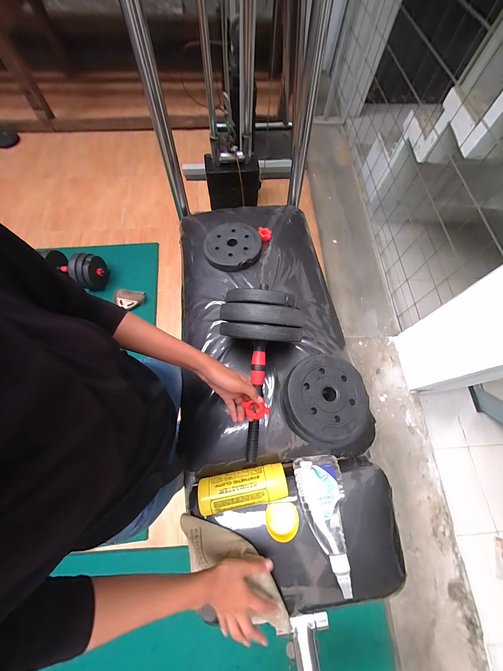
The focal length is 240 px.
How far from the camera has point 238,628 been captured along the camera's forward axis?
1.333ft

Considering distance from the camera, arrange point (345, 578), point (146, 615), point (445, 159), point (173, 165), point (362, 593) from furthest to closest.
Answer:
point (445, 159) > point (173, 165) > point (362, 593) > point (345, 578) > point (146, 615)

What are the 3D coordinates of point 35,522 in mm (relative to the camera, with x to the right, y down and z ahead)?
(-146, 126, 165)

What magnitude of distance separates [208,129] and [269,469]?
7.553 ft

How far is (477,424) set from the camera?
4.582 feet

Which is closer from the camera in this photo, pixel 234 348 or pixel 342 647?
pixel 234 348

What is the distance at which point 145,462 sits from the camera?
34.1cm

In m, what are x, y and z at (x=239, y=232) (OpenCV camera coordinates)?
(-0.036, -0.313, 0.746)

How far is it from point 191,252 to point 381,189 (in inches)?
56.52

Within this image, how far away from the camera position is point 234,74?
3.267ft

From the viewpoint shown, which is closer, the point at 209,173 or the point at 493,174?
the point at 209,173

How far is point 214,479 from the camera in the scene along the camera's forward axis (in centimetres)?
51.6

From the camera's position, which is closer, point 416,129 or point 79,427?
point 79,427

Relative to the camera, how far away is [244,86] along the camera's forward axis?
1.069m

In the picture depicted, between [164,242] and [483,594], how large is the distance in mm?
2444

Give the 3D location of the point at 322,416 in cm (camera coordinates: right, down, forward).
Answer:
(14.5, 16.4, 49.8)

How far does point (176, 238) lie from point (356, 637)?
2.055 m

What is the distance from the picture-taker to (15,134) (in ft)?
5.978

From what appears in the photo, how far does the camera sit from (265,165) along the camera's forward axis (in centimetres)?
169.3

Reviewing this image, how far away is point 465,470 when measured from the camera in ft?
4.359

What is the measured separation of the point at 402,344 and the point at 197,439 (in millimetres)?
1140

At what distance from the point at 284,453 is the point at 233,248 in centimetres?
56.8

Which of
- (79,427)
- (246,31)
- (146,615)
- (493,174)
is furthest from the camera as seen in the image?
(493,174)
